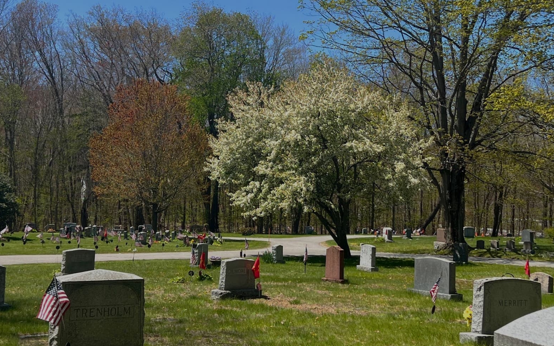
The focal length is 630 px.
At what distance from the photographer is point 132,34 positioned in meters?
49.6

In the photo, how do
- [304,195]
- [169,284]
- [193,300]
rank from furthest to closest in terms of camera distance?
[304,195]
[169,284]
[193,300]

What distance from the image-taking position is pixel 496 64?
25807mm

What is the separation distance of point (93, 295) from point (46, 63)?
154 feet

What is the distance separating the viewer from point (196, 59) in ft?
161

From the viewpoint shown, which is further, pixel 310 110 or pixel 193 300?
pixel 310 110

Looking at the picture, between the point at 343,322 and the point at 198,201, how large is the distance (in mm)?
44520

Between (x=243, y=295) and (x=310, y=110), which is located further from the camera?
(x=310, y=110)

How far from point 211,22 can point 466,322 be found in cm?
4139

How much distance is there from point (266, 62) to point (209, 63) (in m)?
5.09

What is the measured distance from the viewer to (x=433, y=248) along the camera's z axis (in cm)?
3004

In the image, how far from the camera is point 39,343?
871cm

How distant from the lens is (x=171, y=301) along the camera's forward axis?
42.5 feet

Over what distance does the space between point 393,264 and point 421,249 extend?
9.08 meters

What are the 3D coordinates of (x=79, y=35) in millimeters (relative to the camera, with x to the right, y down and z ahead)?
(-16046, -11163, 49956)

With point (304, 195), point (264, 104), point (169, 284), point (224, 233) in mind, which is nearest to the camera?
point (169, 284)

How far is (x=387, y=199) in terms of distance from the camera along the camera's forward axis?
2407 centimetres

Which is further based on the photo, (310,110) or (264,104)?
(264,104)

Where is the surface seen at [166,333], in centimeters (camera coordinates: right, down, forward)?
(-167, 241, 955)

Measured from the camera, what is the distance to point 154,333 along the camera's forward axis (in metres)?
9.50

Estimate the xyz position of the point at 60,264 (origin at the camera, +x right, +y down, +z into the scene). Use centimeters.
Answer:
(-719, 301, 2080)

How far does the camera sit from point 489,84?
26098 mm

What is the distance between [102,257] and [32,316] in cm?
1403
